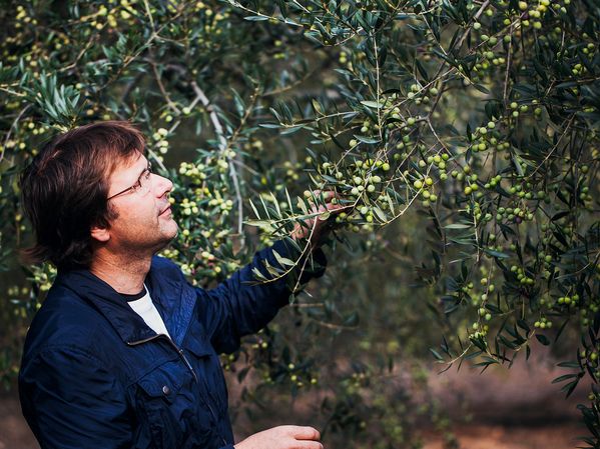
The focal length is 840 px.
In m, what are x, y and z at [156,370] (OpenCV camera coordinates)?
(-0.40, 0.41, 2.35)

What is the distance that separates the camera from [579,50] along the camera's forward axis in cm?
230

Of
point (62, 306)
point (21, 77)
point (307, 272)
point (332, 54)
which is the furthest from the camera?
point (332, 54)

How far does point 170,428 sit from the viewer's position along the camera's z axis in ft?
7.55

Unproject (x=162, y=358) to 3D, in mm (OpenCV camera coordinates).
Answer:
(-393, 384, 2395)

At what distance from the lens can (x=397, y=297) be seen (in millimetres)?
6082

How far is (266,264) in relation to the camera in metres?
2.46

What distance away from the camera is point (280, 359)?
3647mm

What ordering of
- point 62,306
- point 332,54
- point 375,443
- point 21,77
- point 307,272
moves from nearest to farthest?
point 62,306 → point 307,272 → point 21,77 → point 332,54 → point 375,443

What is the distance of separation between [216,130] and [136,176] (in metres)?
0.92

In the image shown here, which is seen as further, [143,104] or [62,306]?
[143,104]

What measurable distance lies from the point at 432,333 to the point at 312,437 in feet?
13.2

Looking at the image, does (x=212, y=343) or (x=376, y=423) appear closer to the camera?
(x=212, y=343)

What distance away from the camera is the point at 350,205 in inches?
96.0

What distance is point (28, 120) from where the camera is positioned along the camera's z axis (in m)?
3.36

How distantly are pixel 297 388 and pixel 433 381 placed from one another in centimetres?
470

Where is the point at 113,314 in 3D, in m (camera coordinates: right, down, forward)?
(-0.53, 0.26, 2.37)

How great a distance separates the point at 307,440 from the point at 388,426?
326 cm

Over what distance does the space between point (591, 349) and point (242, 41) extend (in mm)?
2133

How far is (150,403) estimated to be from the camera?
2.29 m

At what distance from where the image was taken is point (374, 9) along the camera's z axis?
245 centimetres

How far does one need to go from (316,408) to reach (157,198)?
8.07ft
